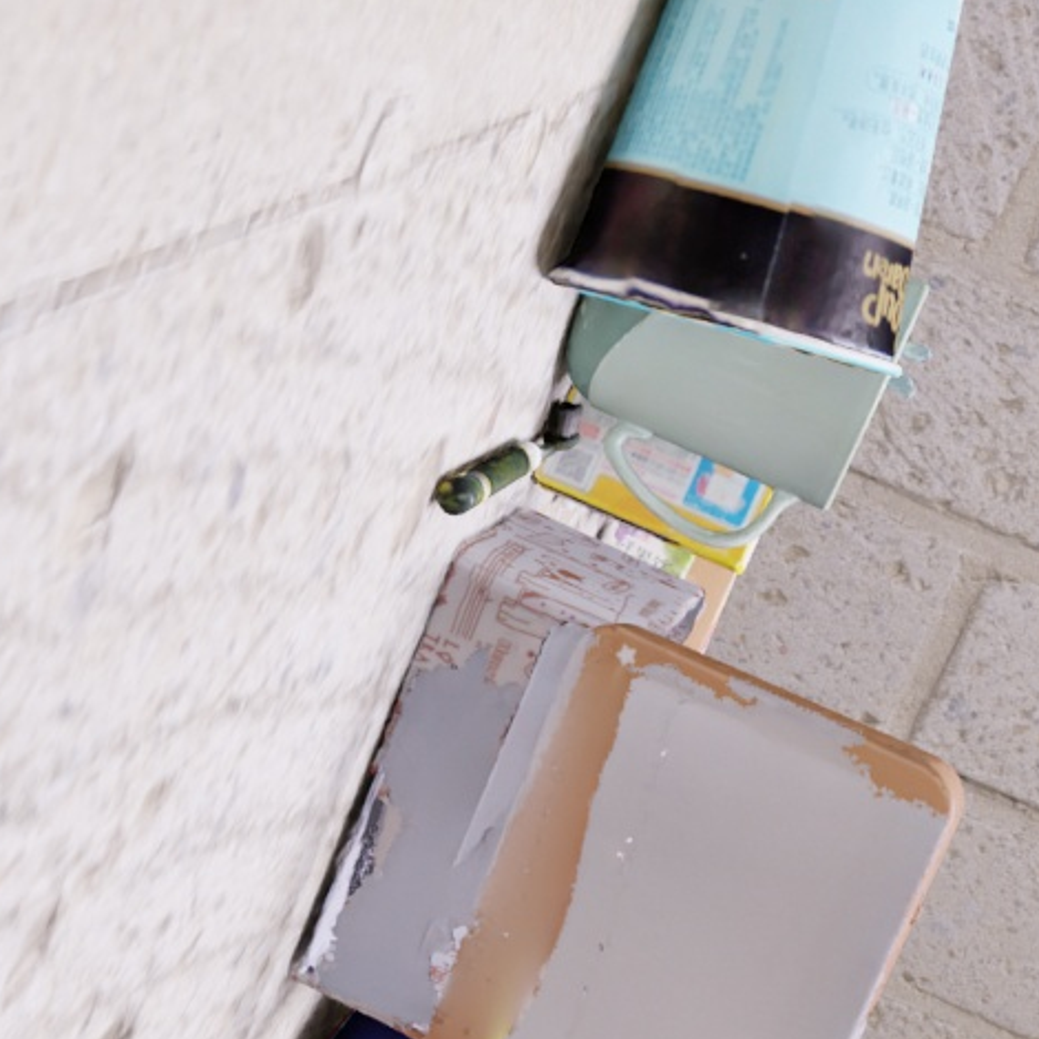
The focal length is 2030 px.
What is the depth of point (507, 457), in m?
0.662
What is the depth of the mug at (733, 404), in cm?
71.0
